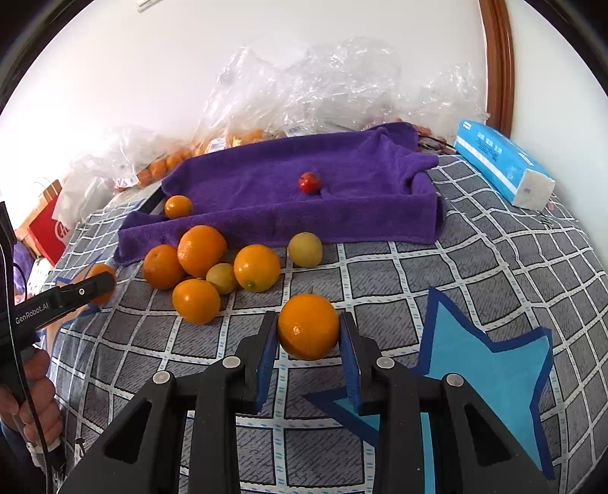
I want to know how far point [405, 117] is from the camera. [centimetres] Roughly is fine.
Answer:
36 centimetres
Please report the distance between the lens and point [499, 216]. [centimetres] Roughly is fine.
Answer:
18 centimetres
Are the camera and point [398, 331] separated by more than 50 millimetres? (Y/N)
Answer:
Y
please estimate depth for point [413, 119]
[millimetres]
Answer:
353 millimetres
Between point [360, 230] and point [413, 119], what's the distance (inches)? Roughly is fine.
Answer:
13 inches
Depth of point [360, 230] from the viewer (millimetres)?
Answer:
184 millimetres
